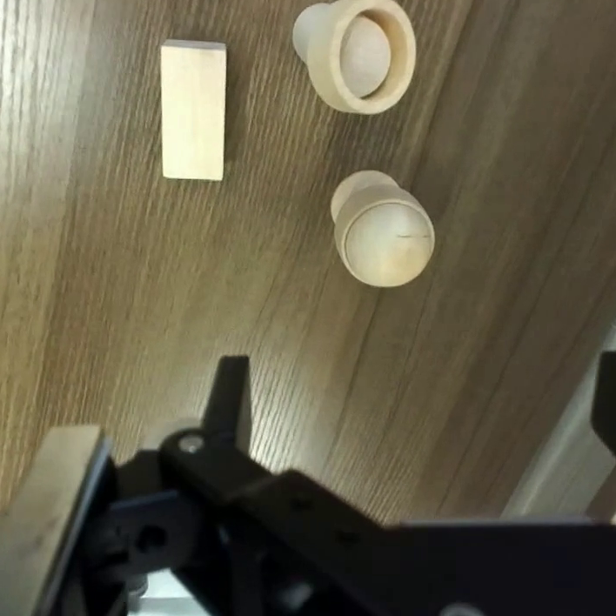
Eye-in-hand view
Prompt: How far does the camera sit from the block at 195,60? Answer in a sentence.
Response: From the viewpoint of this photo, the block at 195,60 is 289 mm away.

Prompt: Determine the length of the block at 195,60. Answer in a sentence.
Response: The length of the block at 195,60 is about 63 mm.

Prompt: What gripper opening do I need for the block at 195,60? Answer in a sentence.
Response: Measured across, the block at 195,60 comes to 29 mm.

